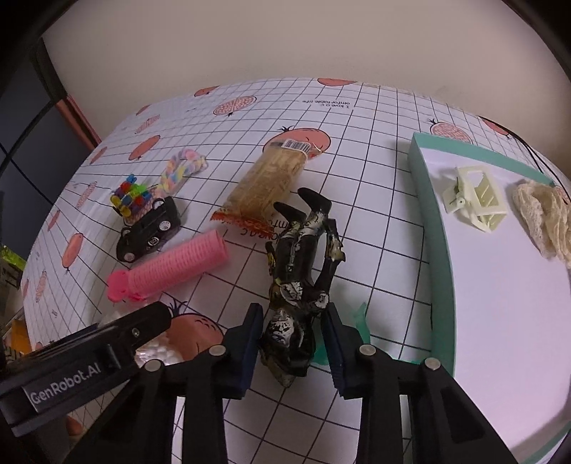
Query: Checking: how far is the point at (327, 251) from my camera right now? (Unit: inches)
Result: 4.4
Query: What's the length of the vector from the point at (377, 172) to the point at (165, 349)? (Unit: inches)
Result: 8.5
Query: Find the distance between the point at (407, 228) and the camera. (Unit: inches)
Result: 5.8
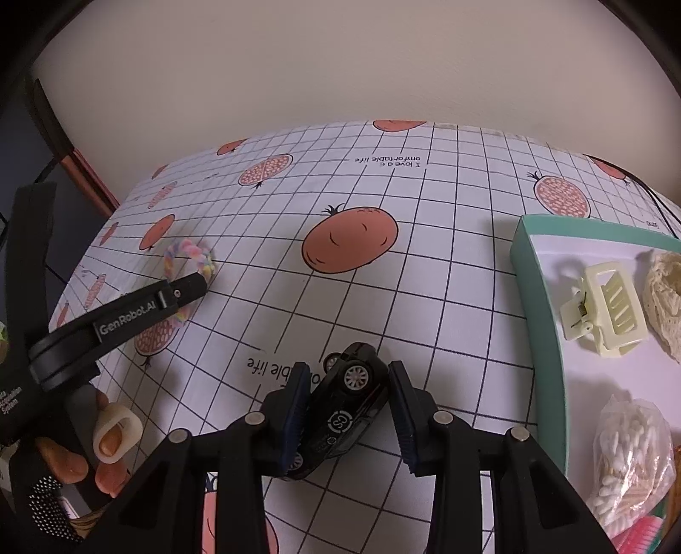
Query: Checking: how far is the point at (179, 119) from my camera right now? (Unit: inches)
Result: 15.4
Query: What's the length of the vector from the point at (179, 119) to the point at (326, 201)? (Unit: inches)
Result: 20.0
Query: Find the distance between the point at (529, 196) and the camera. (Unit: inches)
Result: 6.6
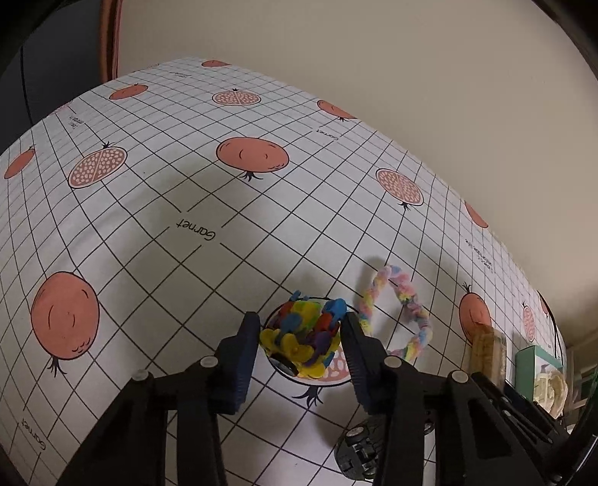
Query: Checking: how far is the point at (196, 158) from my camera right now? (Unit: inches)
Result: 7.7
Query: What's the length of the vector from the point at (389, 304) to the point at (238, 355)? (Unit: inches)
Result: 5.1
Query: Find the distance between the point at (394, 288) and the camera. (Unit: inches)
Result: 6.9
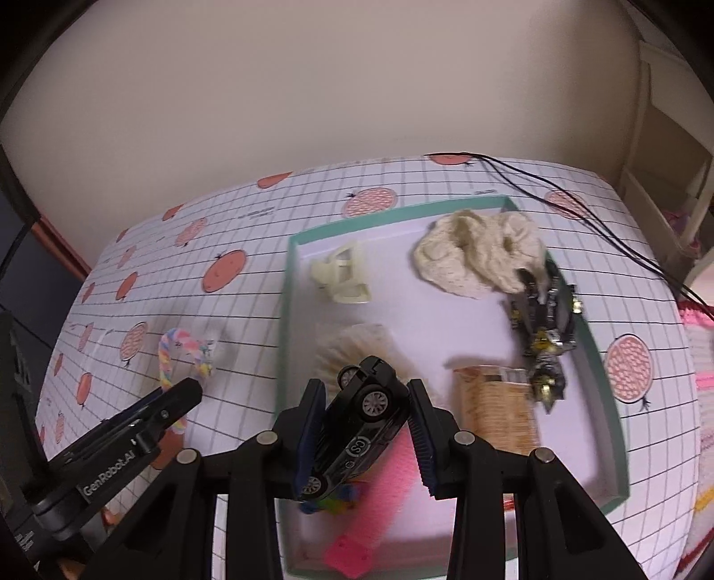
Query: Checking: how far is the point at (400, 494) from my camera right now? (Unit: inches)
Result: 5.2
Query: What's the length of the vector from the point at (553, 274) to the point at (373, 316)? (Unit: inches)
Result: 5.9
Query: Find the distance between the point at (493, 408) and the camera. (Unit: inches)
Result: 5.4
